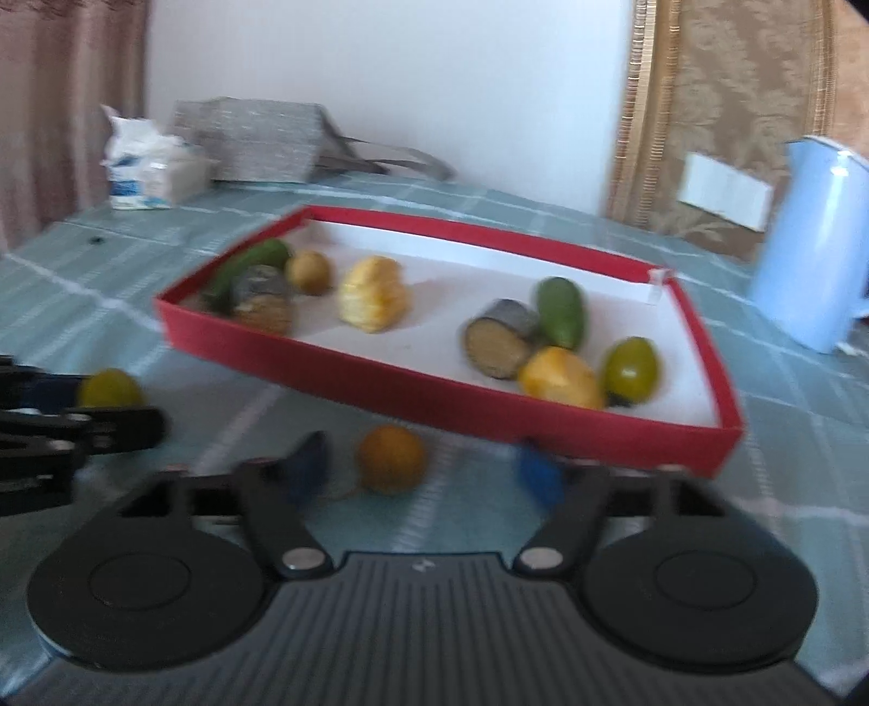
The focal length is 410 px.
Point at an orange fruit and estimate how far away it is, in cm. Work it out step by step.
Pixel: (390, 459)
Edge pixels: (355, 459), (428, 459)
Apparent span = 428 - 355 = 73 px
Real span ≈ 2.8 cm
Depth = focal length * real span / apparent span = 410 * 2.8 / 73 = 15.7 cm
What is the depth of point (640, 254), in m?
0.437
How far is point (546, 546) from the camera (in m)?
0.060
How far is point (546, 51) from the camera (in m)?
0.573
